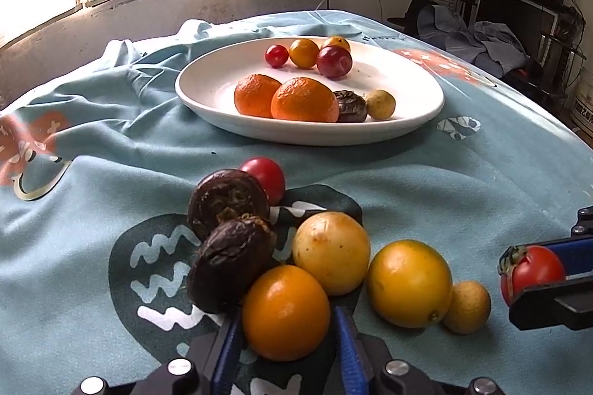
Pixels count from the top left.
Of the small red tomato at pixel (264, 169) and the small yellow fruit at pixel (471, 304), the camera is closer to the small yellow fruit.
Given the white plate and the dark passion fruit at pixel (237, 250), the farther one from the lens is the white plate.
The dark passion fruit at pixel (237, 250) has a width of 2.4 cm.
The light blue cloth at pixel (455, 186) lies at roughly 16.8 cm from the camera.
